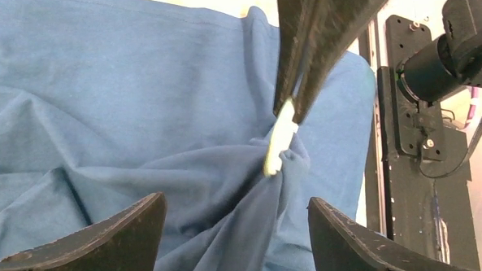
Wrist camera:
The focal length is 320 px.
Prompt: whats the distance to the garment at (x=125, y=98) from the gripper fingers
Tell me briefly.
Response: Roughly 7.6 in.

